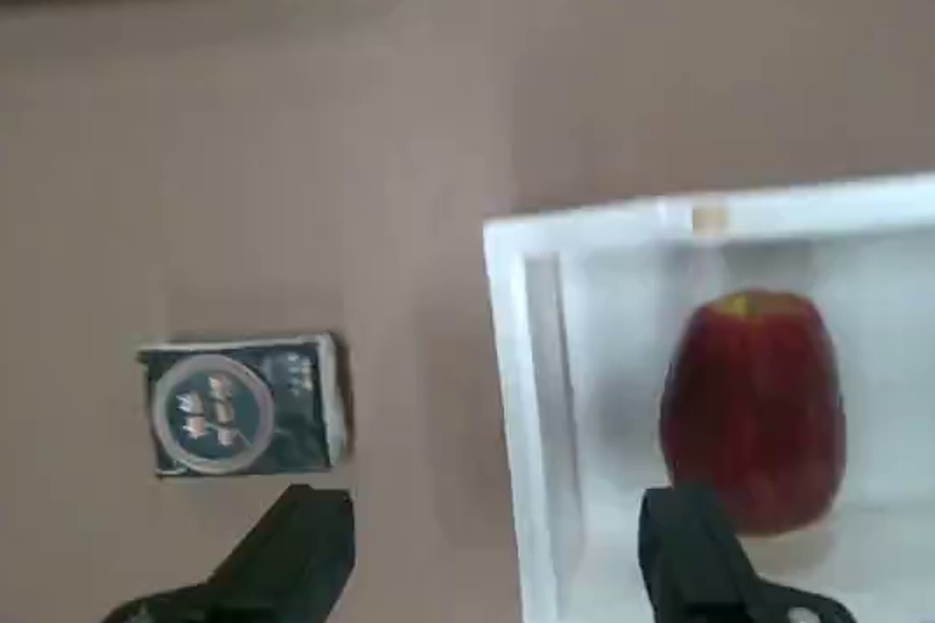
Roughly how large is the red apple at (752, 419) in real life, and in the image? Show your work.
Real size ≈ 8.4 cm
Edge pixels: (752, 290), (752, 533)
Size in the image = 533 − 290 = 243 px
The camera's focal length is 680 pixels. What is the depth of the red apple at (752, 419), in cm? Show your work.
Depth = focal length × real size / size in the image = 680 × 8.4 / 243 = 23.5 cm
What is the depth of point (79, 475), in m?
0.297
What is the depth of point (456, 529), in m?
0.297
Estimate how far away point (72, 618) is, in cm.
30.3
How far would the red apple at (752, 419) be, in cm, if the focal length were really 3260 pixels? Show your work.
Depth = focal length × real size / size in the image = 3260 × 8.4 / 243 = 112.7 cm
